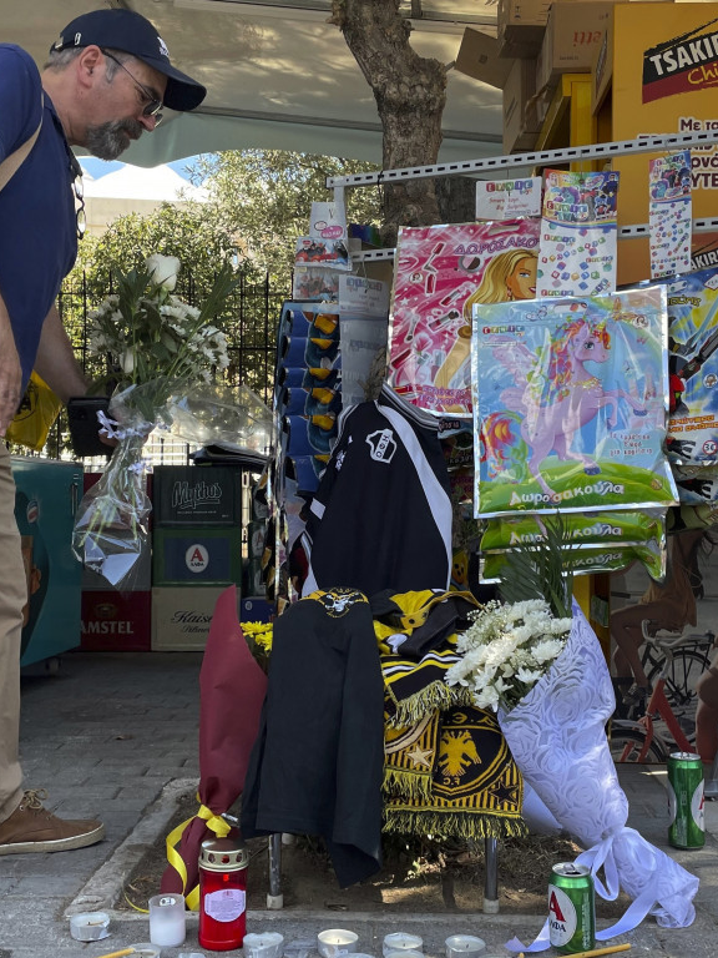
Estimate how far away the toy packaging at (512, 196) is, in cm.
371.7
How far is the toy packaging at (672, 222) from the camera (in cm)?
347.1
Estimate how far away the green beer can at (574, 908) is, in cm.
235.7
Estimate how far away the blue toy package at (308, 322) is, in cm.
407.0
